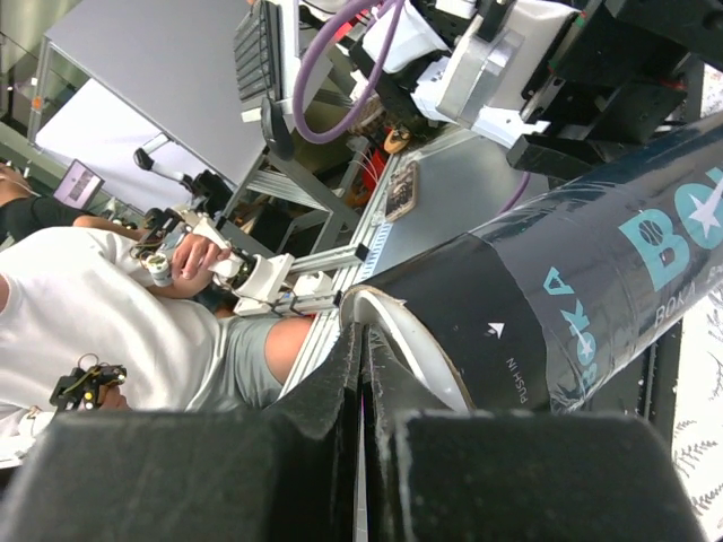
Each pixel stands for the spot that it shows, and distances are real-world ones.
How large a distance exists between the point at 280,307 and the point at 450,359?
0.880 metres

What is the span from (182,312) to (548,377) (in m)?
1.112

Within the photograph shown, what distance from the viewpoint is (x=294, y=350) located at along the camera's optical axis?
88.7 cm

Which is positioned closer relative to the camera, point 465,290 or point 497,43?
point 465,290

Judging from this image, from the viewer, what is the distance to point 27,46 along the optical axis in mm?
3612

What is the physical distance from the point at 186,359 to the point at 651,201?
3.331 feet

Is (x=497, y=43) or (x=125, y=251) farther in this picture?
(x=125, y=251)

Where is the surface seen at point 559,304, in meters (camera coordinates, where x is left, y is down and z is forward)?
(-0.050, 0.007, 0.115)

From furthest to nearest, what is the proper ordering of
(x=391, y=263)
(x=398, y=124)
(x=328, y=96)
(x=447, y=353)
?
(x=328, y=96), (x=398, y=124), (x=391, y=263), (x=447, y=353)

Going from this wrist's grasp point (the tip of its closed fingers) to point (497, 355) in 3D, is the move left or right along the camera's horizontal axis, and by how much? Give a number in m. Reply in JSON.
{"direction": "right", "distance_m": 0.033}

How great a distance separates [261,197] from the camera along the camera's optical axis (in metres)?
2.752

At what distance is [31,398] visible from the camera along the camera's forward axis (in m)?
0.844

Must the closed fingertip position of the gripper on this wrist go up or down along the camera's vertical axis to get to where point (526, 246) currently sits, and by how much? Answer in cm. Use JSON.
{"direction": "up", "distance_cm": 2.8}

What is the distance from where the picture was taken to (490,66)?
20.9 centimetres

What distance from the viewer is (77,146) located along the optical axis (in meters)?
2.716

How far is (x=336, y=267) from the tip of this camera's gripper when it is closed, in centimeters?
76.5

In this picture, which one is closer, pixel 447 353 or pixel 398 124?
pixel 447 353

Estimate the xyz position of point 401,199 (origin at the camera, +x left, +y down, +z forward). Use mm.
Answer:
(-70, -151, 872)

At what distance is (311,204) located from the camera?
254.5 centimetres

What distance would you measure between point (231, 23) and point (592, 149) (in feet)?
7.869

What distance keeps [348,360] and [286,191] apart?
253.2 cm

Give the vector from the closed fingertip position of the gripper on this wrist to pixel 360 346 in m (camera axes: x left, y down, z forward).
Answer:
(0.000, -0.001, -0.032)

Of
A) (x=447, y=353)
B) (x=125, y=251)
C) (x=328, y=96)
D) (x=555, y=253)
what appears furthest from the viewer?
(x=328, y=96)

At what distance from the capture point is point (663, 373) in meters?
0.380

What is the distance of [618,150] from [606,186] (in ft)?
0.526

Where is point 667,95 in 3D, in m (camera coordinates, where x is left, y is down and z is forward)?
(-0.177, -0.106, 0.257)

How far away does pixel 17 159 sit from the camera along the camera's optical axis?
4.478 m
